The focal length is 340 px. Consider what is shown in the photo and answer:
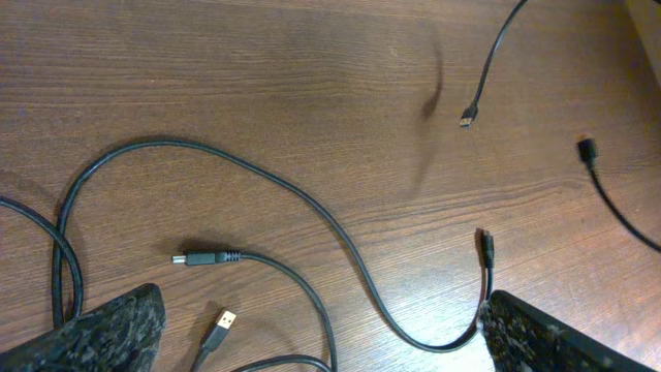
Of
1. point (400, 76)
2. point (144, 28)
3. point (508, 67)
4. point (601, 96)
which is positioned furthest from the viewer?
point (601, 96)

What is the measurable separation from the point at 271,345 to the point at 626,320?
0.530m

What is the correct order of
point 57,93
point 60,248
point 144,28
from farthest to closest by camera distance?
1. point 144,28
2. point 57,93
3. point 60,248

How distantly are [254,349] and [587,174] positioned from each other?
0.561m

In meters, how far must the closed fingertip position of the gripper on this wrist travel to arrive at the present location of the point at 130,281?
0.220

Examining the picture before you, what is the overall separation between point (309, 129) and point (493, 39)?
360 mm

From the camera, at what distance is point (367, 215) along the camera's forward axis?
1.141 ft

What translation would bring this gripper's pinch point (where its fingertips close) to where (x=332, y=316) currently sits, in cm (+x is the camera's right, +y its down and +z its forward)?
(0.2, 8.6, 21.3)

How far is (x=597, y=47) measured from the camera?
2.126 ft

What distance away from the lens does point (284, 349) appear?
0.285 m

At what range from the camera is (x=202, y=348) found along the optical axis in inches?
10.09

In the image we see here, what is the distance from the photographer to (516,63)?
0.522m

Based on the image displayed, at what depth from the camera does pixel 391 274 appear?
13.54 inches

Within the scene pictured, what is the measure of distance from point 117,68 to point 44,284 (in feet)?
0.580

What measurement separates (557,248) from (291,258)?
1.252 feet

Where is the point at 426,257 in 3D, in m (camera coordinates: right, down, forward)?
(0.104, 0.078, 0.366)

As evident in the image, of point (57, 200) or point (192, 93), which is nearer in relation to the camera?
point (57, 200)

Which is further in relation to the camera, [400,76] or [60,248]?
[400,76]

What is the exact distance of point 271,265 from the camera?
0.296m

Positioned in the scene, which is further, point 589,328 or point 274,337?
point 589,328

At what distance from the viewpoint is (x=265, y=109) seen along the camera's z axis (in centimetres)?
32.9

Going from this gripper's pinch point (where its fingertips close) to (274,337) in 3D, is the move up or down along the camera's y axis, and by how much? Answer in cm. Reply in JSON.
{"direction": "down", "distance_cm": 9.4}

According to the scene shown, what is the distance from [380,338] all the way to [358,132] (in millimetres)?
211

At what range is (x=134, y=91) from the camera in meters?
0.284

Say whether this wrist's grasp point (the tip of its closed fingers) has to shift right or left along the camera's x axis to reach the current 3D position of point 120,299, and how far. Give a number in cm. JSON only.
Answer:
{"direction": "left", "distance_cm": 5.0}

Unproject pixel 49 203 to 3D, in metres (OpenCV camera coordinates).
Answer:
(-0.206, 0.012, 0.242)

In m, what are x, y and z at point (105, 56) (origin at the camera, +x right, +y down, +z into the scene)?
(-0.191, -0.110, 0.281)
